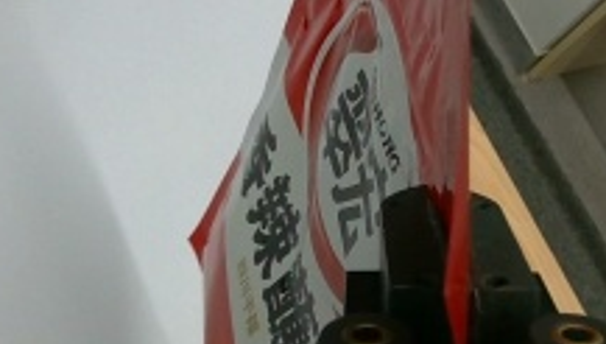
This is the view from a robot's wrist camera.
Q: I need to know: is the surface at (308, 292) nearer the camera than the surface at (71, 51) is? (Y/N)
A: Y
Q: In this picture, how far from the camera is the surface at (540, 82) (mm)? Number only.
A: 1595
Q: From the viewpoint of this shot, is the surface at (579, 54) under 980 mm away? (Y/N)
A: N
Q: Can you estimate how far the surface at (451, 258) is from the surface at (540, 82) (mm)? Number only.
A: 1659
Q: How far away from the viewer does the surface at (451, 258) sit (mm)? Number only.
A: 80
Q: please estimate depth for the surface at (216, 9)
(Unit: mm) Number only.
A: 461
